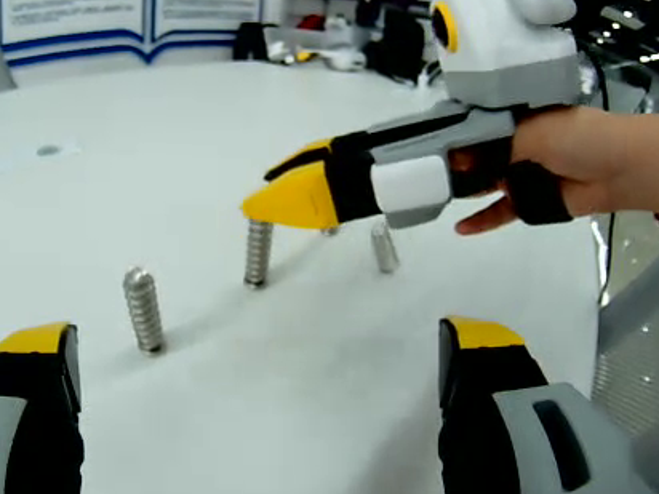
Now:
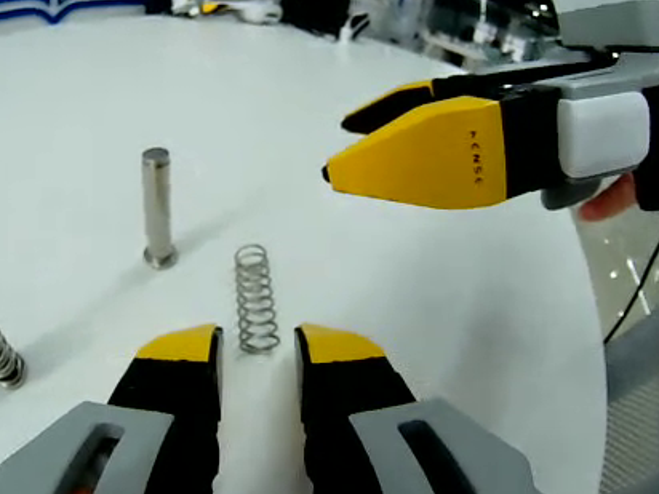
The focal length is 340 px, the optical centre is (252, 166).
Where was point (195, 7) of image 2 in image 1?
[290, 55]
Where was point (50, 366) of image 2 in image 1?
[279, 278]
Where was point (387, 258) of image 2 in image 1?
[451, 237]
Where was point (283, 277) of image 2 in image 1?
[394, 241]
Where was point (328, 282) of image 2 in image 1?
[418, 245]
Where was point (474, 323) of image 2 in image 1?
[501, 273]
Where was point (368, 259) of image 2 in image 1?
[439, 236]
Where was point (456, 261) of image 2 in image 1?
[493, 242]
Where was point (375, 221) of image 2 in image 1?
[444, 218]
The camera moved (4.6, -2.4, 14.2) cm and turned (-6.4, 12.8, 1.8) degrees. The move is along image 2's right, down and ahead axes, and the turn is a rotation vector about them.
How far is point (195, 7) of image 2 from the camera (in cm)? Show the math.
In image 1: (290, 55)
Lens distortion: too large to triangulate
Depth by eye ~ 105.4 cm
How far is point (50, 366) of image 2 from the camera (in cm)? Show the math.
In image 1: (279, 278)
Lens distortion: too large to triangulate
Depth by eye ~ 9.6 cm
